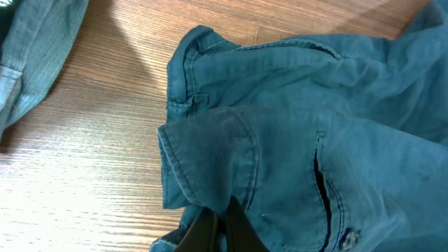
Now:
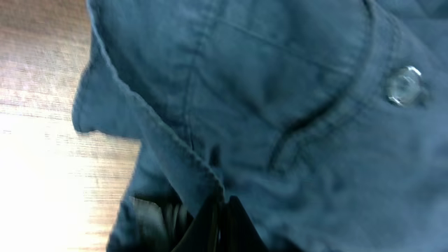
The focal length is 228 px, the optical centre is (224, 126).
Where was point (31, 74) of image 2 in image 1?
[89, 133]
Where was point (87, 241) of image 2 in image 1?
[115, 238]
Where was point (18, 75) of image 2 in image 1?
[83, 134]
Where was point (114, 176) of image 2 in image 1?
[133, 193]
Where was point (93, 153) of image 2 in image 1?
[121, 178]
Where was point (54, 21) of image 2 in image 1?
[102, 104]
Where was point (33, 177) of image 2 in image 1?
[85, 194]
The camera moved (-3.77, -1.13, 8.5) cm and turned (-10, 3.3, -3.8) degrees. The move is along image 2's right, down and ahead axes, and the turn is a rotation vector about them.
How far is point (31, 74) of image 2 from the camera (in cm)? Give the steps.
Match in image 1: (89, 133)
Lens distortion: small
Corrected for the turn = (89, 133) rotated by (10, -3.3, 3.8) degrees = (70, 83)
Shift in x = 70 - 31 = 39 px
Pixels from centre = 70 - 224 = -154 px
Depth = (focal length * move right - pixels from centre * move ahead) / shift = (228 * (-3.77) - (-154) * 8.5) / 39 = (-859.56 - (-1309)) / 39 = 449.44 / 39 = 11.5 cm
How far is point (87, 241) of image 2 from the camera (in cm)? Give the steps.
Match in image 1: (115, 238)
Lens distortion: small
Corrected for the turn = (115, 238) rotated by (10, -3.3, 3.8) degrees = (100, 187)
Shift in y = 187 - 241 = -54 px
Pixels from centre = 187 - 126 = 61 px
Depth = (focal length * move down - pixels from centre * move ahead) / shift = (228 * (-1.13) - 61 * 8.5) / (-54) = (-257.64 - 518.5) / (-54) = -776.14 / (-54) = 14.4 cm
